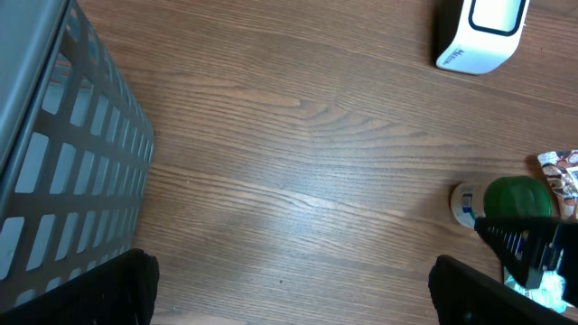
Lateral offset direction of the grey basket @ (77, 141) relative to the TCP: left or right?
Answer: left
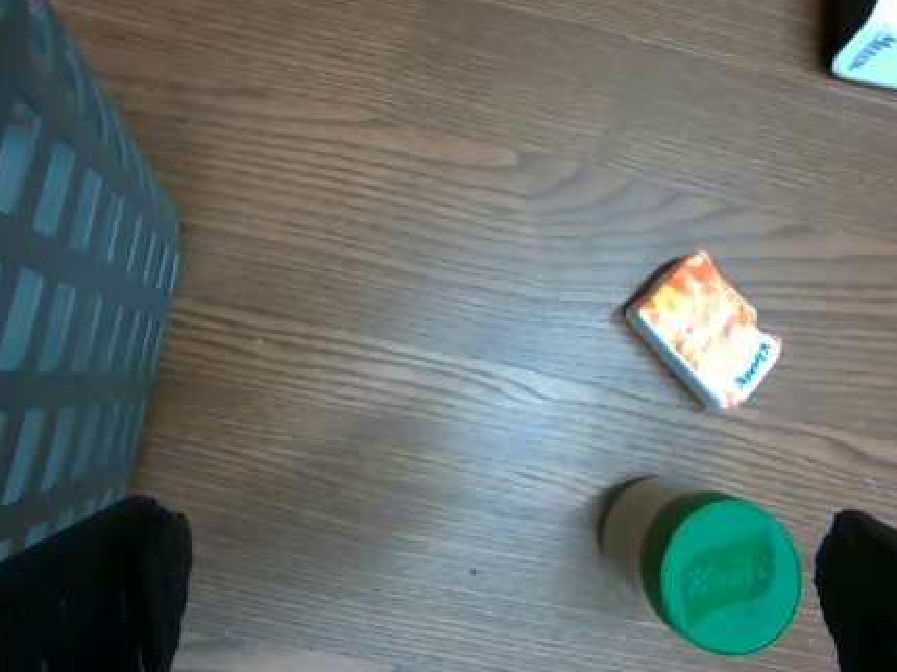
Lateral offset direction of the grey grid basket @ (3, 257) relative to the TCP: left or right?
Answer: left
